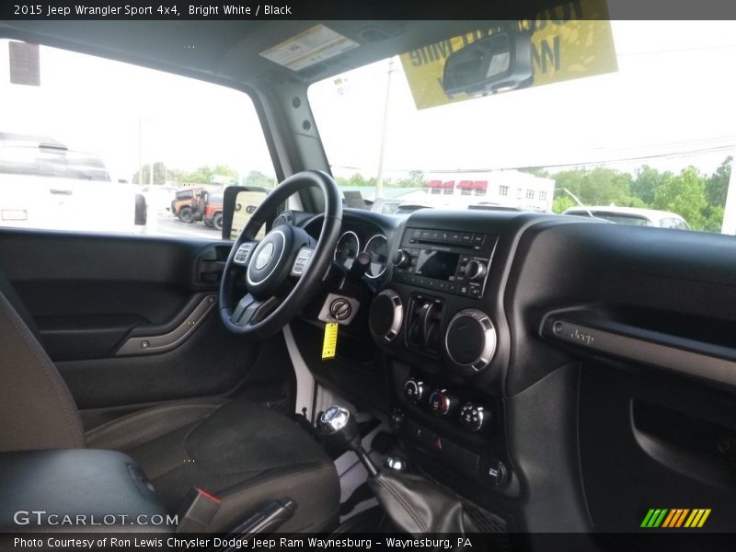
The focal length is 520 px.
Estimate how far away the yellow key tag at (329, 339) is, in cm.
168.7
